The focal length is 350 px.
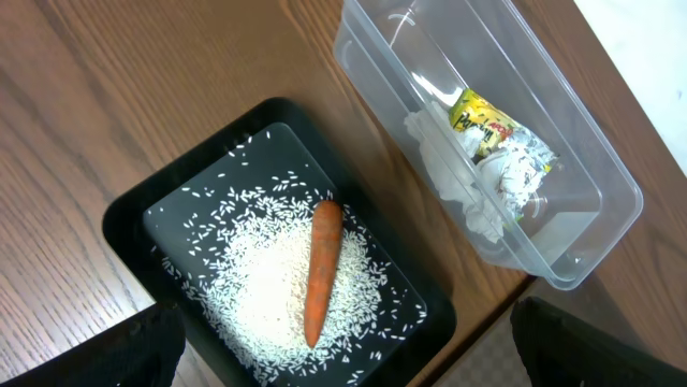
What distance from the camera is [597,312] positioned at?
1.326ft

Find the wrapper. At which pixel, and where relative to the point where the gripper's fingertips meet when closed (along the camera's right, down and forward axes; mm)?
(483, 112), offset (141, -117, 260)

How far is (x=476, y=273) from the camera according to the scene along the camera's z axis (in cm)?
37.3

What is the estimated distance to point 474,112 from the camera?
1.167ft

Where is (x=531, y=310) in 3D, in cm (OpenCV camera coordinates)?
(4.7, 2.9, 8.7)

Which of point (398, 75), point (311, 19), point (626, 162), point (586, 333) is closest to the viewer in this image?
point (586, 333)

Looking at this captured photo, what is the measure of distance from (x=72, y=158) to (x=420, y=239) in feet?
1.076

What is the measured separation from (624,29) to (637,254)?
0.916 feet

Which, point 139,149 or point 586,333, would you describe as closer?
point 586,333

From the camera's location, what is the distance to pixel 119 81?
311 millimetres

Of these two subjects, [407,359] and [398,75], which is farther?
[407,359]

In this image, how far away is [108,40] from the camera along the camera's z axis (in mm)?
313

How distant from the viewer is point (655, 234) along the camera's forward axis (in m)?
0.439

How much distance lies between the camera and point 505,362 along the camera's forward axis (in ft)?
1.209

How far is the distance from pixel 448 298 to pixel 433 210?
93mm

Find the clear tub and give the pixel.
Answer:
(601, 194)

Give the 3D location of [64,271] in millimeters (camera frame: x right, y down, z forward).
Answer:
(-233, 64, 286)

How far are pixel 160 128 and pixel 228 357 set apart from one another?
21.3 centimetres

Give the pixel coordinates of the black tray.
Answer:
(129,215)

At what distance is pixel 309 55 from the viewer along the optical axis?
356mm

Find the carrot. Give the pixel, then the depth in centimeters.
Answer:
[321, 269], 31.1 centimeters
